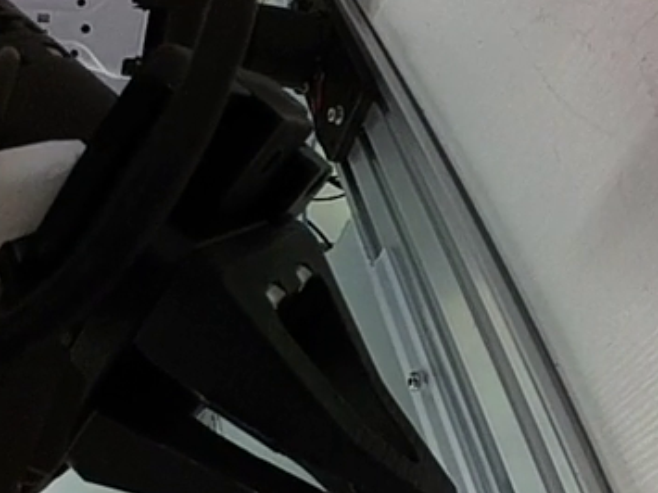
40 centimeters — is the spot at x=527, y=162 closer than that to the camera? Yes.
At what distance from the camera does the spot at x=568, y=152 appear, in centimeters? 26.4 centimeters.
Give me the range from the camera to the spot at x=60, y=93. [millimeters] 129 millimeters.
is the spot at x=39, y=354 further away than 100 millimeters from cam No.
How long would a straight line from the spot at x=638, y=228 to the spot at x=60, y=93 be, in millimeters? 202 millimeters.
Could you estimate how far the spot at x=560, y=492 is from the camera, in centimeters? 24.0 centimeters.
